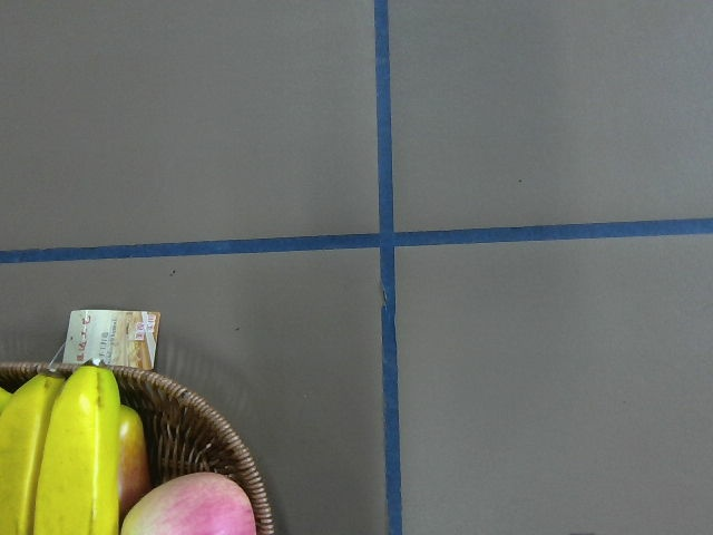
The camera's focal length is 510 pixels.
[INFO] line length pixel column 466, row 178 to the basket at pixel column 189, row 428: 0.257 metres
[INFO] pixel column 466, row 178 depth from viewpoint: 0.359 metres
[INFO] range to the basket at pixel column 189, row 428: 0.354 metres
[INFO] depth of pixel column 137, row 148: 0.395 metres
